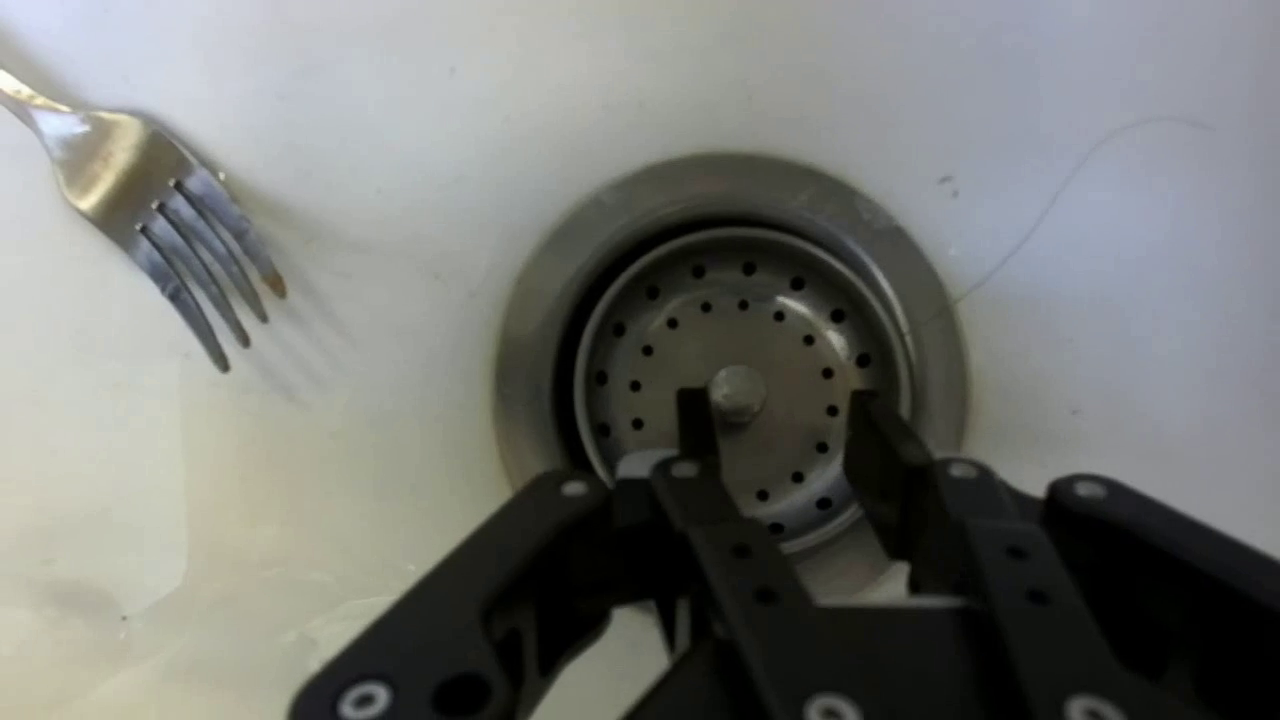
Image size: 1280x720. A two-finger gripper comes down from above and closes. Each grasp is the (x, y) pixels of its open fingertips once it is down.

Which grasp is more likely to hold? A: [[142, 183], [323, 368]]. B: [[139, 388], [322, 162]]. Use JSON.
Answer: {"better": "B", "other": "slips"}

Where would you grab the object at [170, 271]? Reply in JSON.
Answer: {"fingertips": [[162, 359], [303, 196]]}

